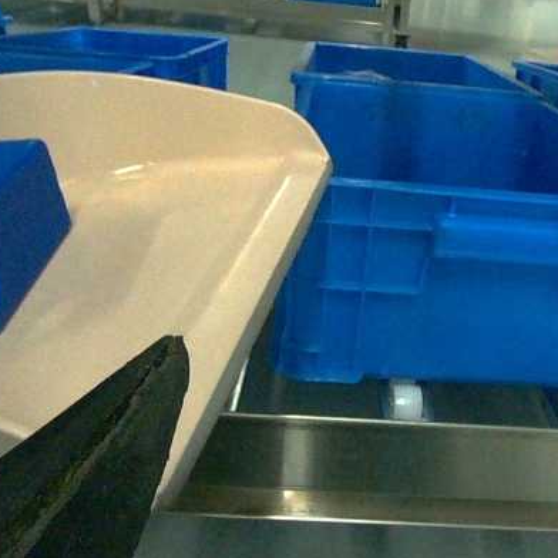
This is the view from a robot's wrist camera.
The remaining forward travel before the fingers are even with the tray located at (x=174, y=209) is 18.8 cm.
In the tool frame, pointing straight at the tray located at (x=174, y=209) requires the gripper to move down.
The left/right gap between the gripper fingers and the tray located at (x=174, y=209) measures 10.6 cm to the left.
